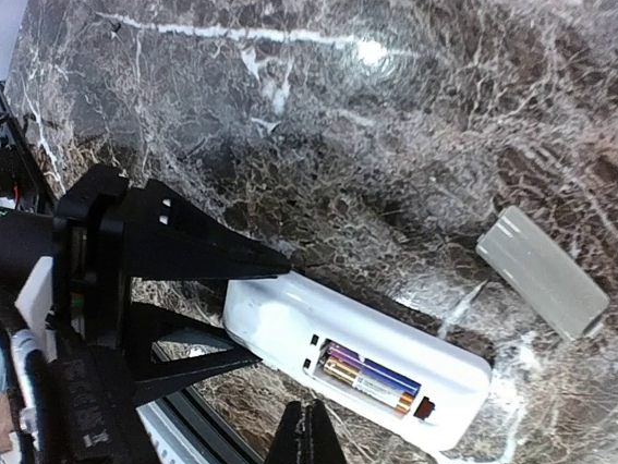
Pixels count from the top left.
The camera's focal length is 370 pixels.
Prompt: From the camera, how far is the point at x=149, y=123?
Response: approximately 22.4 centimetres

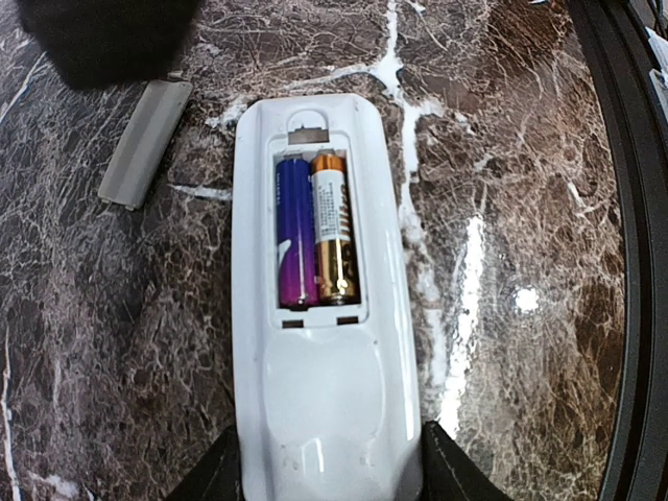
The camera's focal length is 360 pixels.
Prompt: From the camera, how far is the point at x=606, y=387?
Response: approximately 9.6 centimetres

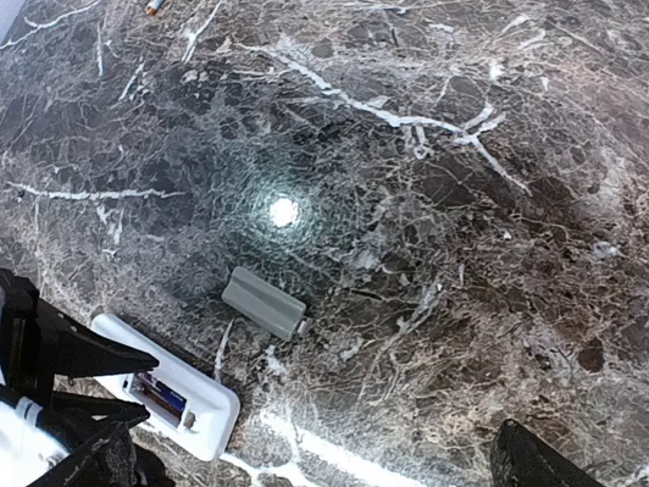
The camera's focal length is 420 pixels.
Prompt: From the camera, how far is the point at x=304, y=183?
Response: approximately 24.9 centimetres

